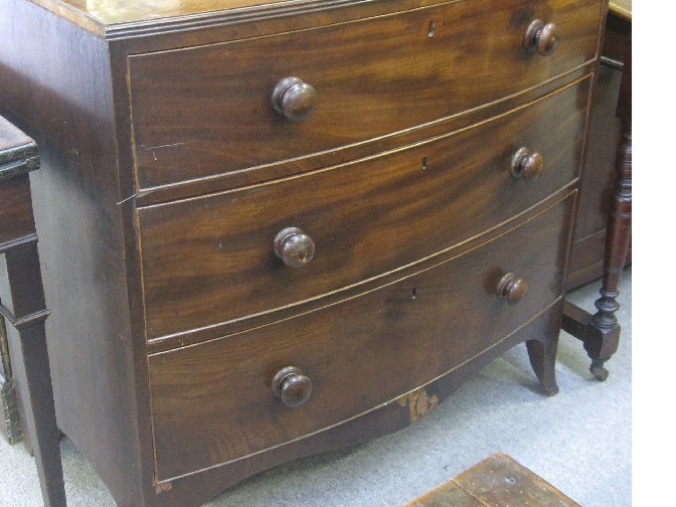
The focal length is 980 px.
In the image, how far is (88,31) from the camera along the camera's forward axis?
1194mm

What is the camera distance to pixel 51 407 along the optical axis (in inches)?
60.3

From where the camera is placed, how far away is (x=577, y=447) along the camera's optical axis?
6.71 ft

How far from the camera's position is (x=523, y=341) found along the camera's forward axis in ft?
6.81

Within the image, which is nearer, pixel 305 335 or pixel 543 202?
pixel 305 335

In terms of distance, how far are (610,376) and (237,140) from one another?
1311 millimetres

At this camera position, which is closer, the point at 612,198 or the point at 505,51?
the point at 505,51

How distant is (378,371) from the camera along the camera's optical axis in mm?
1686

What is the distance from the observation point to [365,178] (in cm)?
147

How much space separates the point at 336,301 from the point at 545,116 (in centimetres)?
52

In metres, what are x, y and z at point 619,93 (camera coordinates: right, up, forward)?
(0.60, 0.34, 2.14)

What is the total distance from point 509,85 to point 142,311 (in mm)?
706

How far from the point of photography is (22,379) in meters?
1.52

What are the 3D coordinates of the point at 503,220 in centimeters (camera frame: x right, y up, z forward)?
(29, 6, 176)

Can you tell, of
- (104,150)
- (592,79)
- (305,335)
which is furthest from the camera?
(592,79)

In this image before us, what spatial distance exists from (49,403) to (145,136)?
0.53 meters

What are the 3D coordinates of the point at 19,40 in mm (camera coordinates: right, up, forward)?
(-460, 308, 1399)

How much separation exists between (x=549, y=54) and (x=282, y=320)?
0.64 meters

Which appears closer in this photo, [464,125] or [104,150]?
[104,150]

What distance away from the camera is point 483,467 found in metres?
1.19

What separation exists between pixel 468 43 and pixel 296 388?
0.59 meters

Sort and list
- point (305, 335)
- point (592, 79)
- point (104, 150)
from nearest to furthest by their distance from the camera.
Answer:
point (104, 150) < point (305, 335) < point (592, 79)

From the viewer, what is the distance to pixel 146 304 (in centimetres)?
134
